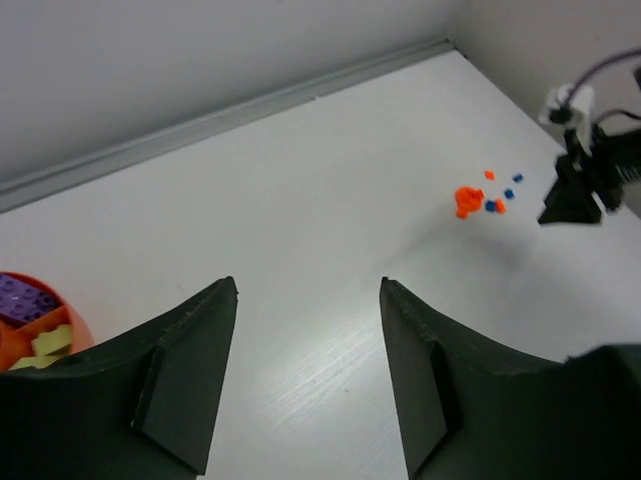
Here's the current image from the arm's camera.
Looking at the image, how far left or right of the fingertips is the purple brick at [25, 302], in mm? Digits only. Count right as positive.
-260
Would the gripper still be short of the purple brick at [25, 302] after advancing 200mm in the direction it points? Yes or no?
No.
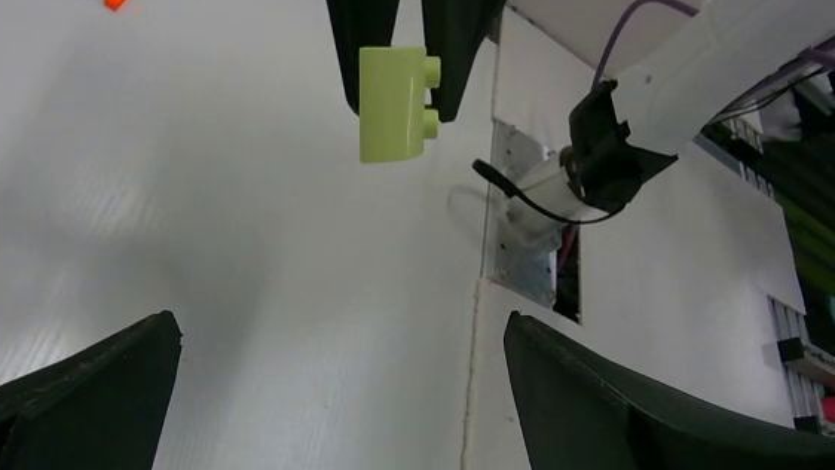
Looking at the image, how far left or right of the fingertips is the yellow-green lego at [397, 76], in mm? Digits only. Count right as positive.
16
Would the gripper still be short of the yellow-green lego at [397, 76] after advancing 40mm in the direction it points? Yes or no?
Yes.
